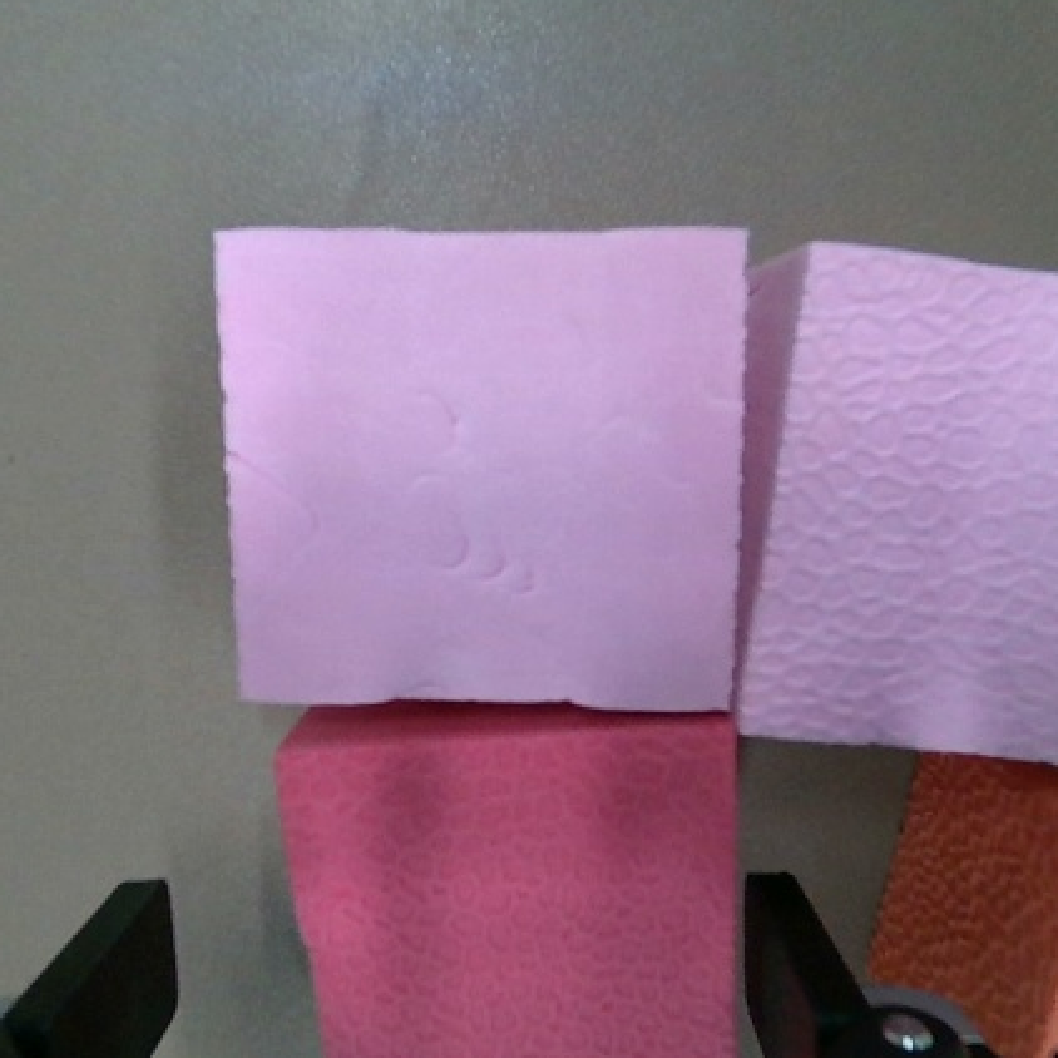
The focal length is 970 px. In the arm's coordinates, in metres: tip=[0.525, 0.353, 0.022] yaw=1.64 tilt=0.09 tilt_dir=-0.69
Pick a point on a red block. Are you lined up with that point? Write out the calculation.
Red block: at (510, 923)
Going straight down, the gripper lands at: (462, 891)
Gap right in the image ~ 0.011 m
Gap up in the image ~ 0.015 m, after correcting for the viewing angle (in raw pixels, the point is below the landing spot)
Image right, in the arm's axes = (cos(yaw), sin(yaw)) = (cos(1.64), sin(1.64)) = (-0.069, 0.998)
Image up, in the arm's axes = (-sin(yaw), cos(yaw)) = (-0.998, -0.069)
Move = gap right * image right + gap up * image up = 0.011 * (-0.069, 0.998) + 0.015 * (-0.998, -0.069) = (-0.016, 0.010) m
Target = tip + move = (0.525, 0.353) + (-0.016, 0.010) = (0.509, 0.363) m
Distance to move = sqrt((-0.016)**2 + 0.010**2) = 0.019 m
Lined up (within 0.02 m)? 0.019 < 0.02, so yes
